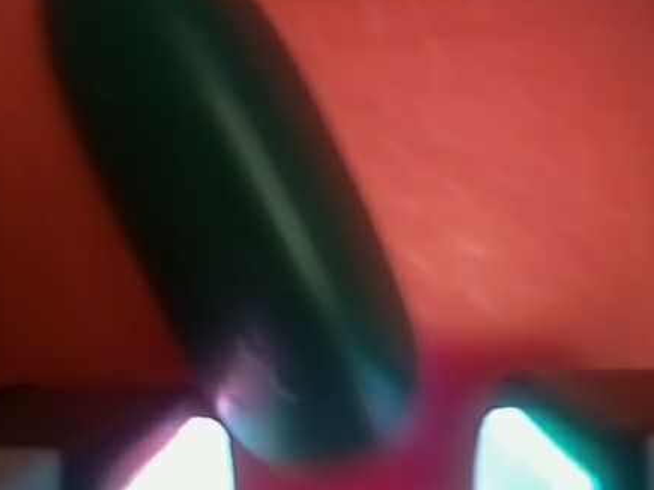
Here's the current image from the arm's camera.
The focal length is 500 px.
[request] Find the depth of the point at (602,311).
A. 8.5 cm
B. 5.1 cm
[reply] A.
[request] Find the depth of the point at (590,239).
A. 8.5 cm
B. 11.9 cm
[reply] A.
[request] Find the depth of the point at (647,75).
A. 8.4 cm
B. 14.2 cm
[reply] A.
